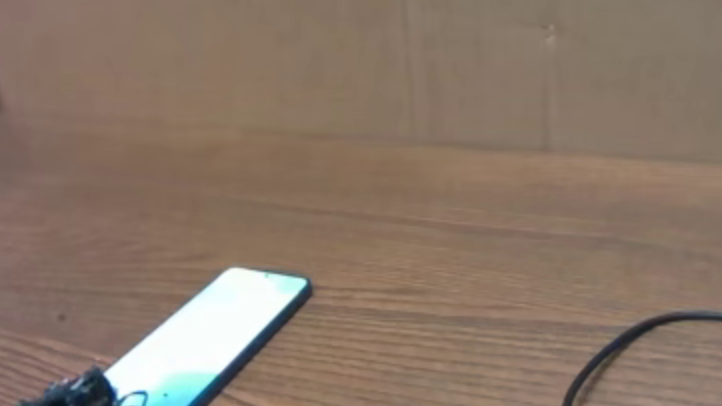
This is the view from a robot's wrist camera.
distance from camera to pixel (137, 285) (centimeters): 52
nearer to lens (pixel (69, 251) / pixel (105, 17)): pixel (69, 251)
pixel (197, 109) camera depth (centimeters): 84
Distance (pixel (69, 251), pixel (197, 109)) (centimeters): 30
nearer of pixel (717, 401) and pixel (609, 7): pixel (717, 401)
distance from camera to pixel (221, 117) (centimeters): 82
